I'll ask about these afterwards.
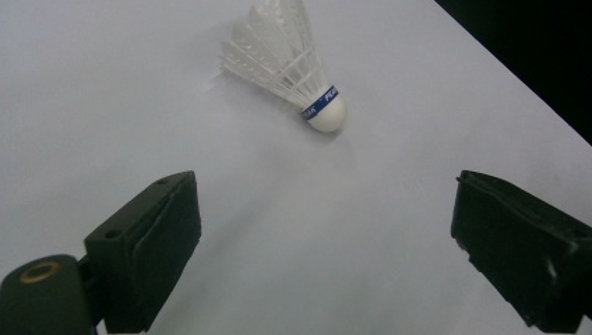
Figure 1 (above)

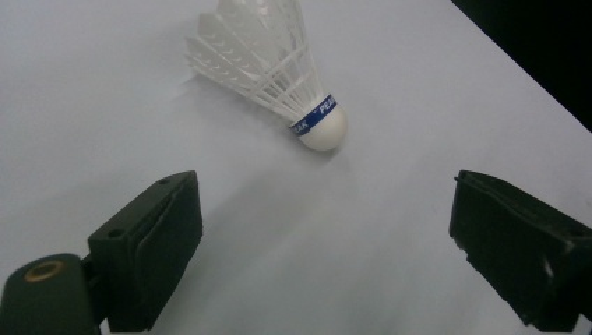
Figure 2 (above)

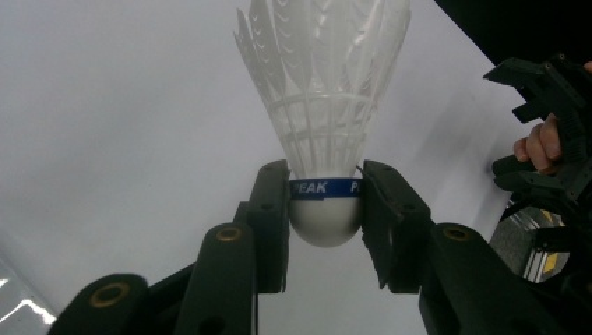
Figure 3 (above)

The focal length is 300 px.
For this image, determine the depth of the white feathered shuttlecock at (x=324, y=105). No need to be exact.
About 83 mm
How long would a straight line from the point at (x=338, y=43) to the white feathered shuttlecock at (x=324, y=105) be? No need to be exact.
About 16 mm
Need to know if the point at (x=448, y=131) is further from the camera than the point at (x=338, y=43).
Yes
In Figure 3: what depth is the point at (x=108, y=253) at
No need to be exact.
About 204 mm
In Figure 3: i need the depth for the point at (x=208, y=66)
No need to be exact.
About 268 mm
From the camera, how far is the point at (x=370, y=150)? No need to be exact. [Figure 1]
About 205 mm
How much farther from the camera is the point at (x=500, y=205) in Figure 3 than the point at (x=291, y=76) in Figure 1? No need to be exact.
182 mm
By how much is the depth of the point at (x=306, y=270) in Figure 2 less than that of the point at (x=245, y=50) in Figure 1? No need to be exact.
24 mm
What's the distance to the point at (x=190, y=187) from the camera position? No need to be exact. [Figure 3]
About 235 mm
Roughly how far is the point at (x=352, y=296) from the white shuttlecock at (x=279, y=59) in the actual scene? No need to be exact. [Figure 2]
About 110 mm
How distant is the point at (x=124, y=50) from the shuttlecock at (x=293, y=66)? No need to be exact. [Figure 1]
About 99 mm
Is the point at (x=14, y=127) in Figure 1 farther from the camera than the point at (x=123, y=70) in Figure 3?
No
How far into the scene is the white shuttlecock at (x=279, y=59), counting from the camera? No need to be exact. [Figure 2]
About 131 mm
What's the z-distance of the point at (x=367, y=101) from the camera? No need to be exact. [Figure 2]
About 191 mm
